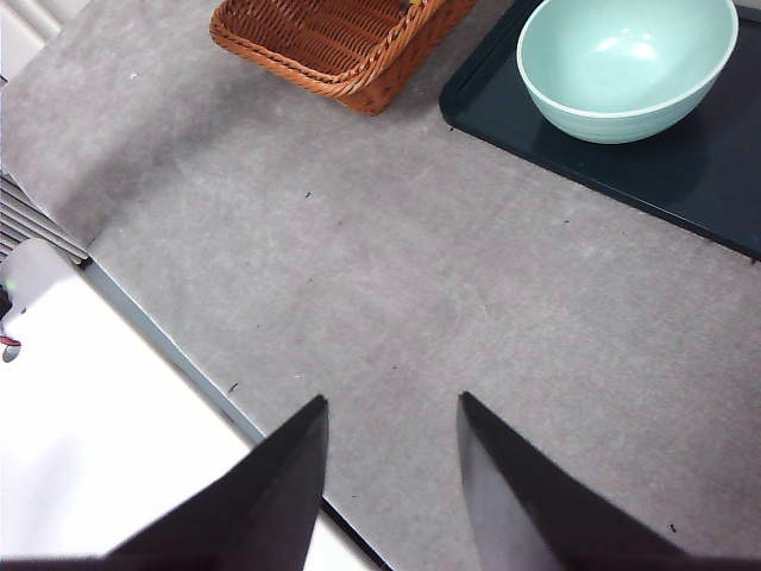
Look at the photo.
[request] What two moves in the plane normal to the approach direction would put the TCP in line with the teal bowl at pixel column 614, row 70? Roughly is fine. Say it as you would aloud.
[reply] right fifteen centimetres, then up seven centimetres
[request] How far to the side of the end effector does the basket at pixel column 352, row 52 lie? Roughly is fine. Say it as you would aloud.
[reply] left three centimetres
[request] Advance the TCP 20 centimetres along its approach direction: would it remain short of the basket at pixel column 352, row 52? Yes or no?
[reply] yes
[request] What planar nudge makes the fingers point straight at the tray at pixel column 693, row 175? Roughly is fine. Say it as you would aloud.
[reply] right eighteen centimetres, then up two centimetres
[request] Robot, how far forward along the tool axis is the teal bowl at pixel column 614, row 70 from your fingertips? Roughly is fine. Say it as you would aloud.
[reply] twenty-nine centimetres
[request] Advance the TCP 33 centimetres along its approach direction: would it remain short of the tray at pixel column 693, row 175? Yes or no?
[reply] no
